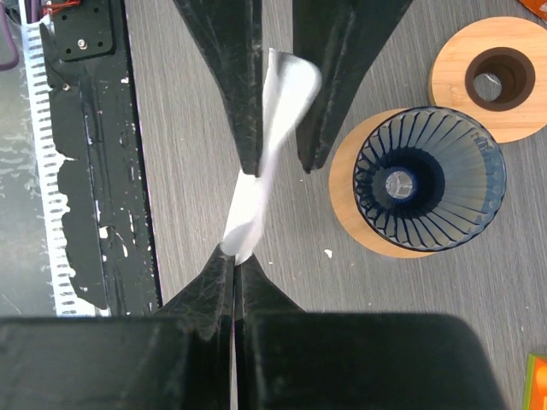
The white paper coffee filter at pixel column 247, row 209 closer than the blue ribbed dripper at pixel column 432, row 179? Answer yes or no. yes
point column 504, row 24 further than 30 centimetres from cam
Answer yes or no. yes
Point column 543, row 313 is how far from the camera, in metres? That's 0.388 metres.
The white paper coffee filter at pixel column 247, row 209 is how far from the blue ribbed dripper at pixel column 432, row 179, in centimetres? ~22.3 centimetres
